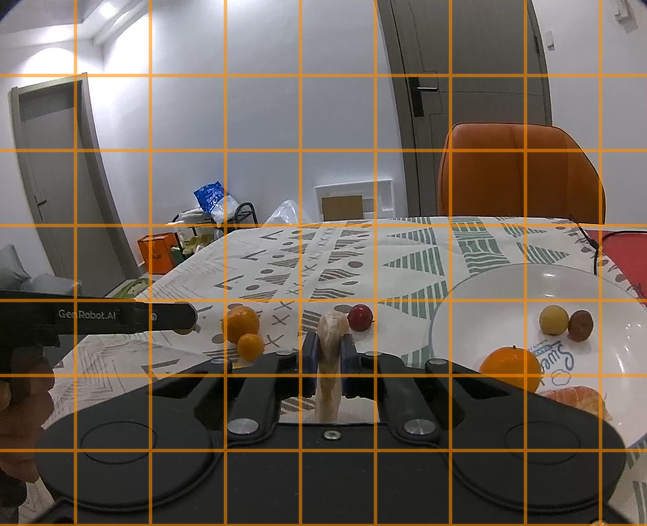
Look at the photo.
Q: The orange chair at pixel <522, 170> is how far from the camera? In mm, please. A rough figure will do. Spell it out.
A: six hundred forty-two millimetres
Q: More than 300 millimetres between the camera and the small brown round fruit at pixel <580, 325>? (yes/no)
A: no
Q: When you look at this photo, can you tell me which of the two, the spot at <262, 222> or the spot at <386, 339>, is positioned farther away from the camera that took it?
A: the spot at <262, 222>
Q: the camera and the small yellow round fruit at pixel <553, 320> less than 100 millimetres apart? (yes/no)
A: no
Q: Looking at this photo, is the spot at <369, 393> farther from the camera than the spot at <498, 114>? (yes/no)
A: no
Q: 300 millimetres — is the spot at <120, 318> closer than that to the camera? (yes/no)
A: yes
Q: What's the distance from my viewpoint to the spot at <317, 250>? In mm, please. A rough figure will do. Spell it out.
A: four hundred fifty-four millimetres
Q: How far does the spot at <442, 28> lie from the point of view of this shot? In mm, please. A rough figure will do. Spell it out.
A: one thousand one hundred sixty-two millimetres
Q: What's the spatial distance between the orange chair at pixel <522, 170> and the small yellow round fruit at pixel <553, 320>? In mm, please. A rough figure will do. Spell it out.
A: six hundred fourteen millimetres
